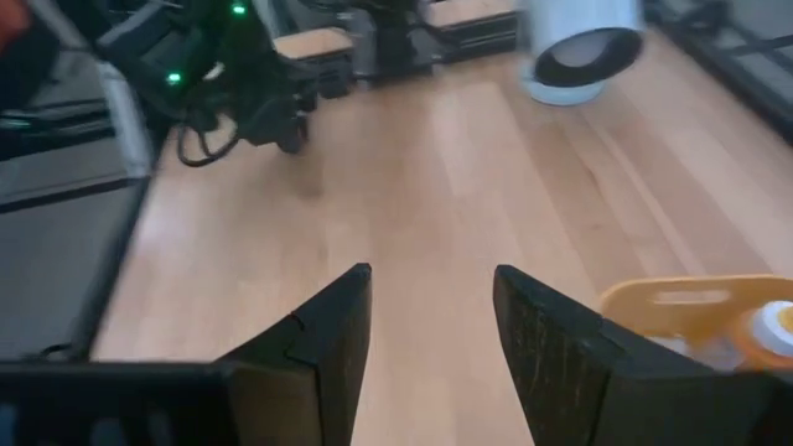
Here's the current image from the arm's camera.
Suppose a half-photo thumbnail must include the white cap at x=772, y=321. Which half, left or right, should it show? right
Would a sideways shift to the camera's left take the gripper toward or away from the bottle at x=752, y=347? away from
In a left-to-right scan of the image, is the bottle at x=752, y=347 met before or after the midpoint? after
